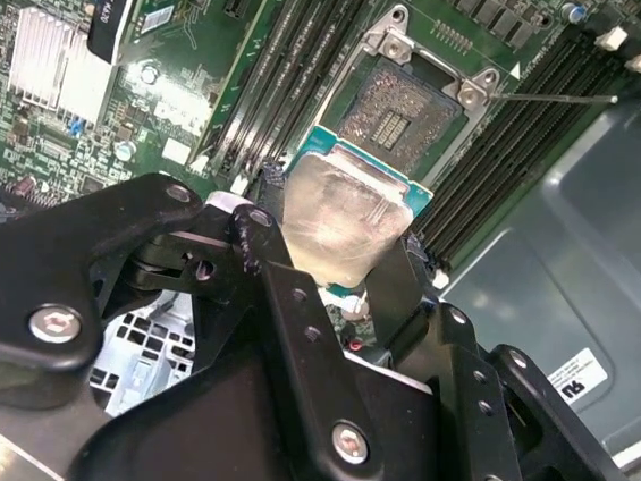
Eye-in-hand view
**Question:** Which is further off, point (436,266) or point (469,353)?
**Answer:** point (436,266)

**Question:** Would you say point (497,285) is behind point (273,348), depth-wise, from the camera's view? Return a boolean.
**Answer:** true

**Question:** Checking: how far is point (368,458) from my camera right now (mm)? Digits only.
**Answer:** 61

**Question:** What is the distance between point (273,348) and point (368,458), measured point to point (mm)? Digits only.
**Answer:** 23

**Question:** distance point (479,262) and point (436,266)
I need it in mm. Digits only.
**Answer:** 27

